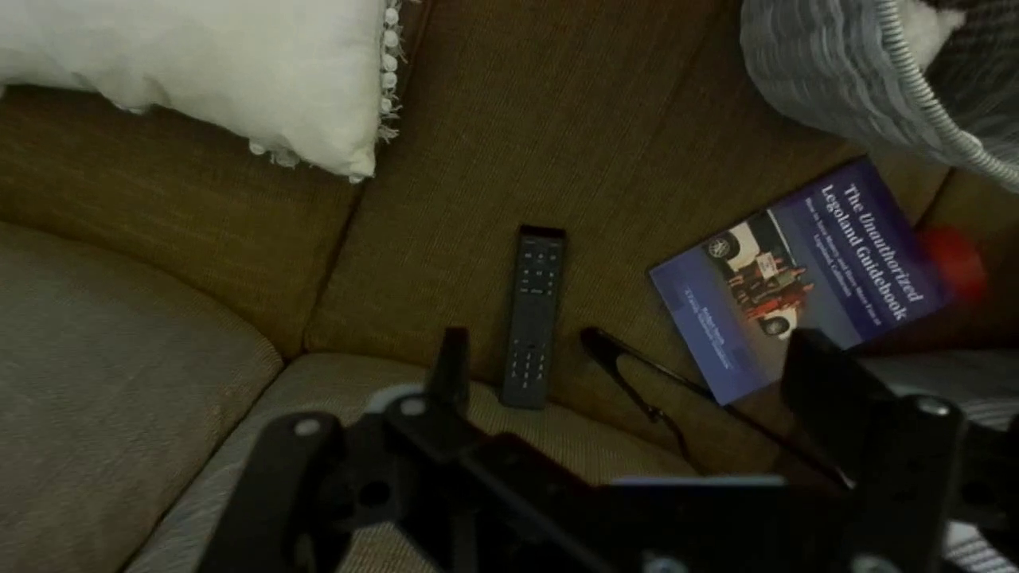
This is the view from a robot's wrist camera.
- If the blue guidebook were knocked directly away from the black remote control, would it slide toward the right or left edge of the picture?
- right
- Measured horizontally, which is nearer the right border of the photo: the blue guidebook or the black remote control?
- the blue guidebook
